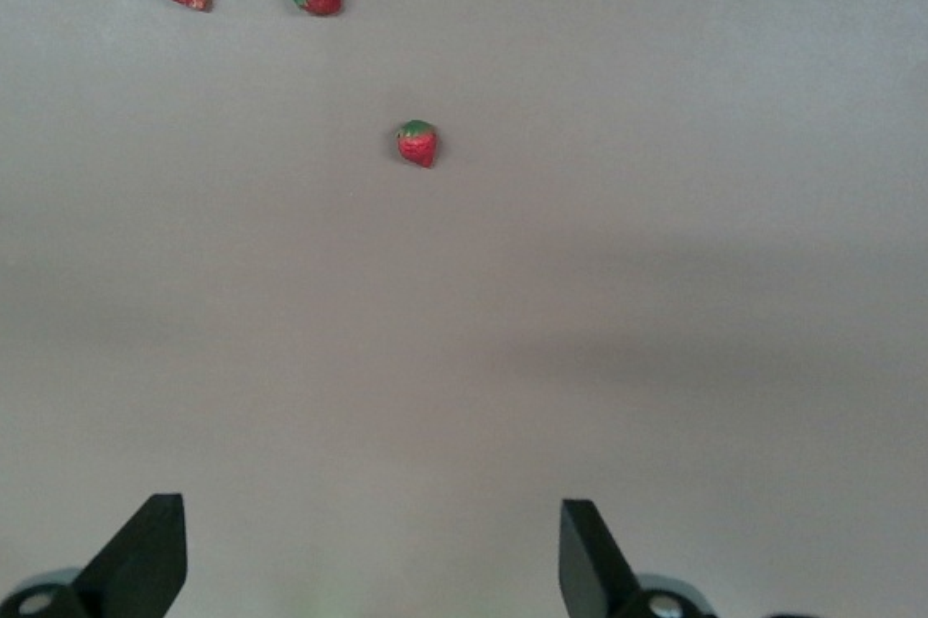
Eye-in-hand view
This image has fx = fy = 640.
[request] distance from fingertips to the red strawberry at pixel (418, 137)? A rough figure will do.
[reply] 15 inches
